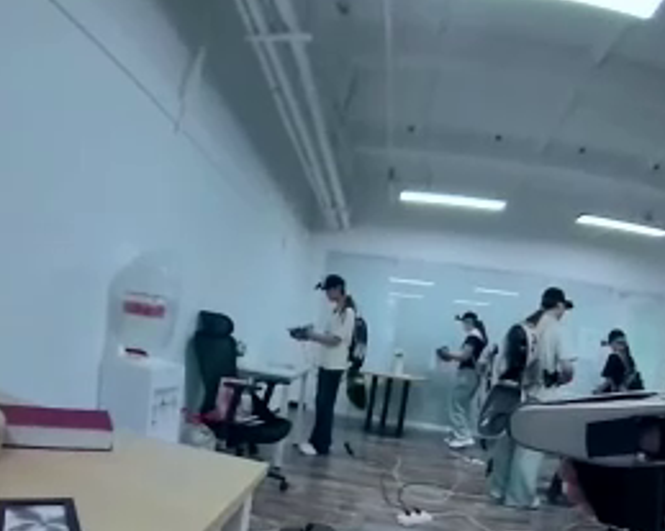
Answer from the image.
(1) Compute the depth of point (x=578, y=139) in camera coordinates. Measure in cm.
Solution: Approximately 485.3 centimetres.
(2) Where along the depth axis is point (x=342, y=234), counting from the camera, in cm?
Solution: It's about 606.2 centimetres away.
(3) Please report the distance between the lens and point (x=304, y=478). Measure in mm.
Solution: The camera is 2686 millimetres from point (x=304, y=478).
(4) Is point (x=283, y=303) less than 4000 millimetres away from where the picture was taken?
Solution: No
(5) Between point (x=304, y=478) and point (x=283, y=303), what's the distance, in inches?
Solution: Around 101.0 inches.
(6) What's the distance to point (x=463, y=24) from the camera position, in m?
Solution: Close to 3.375 metres.
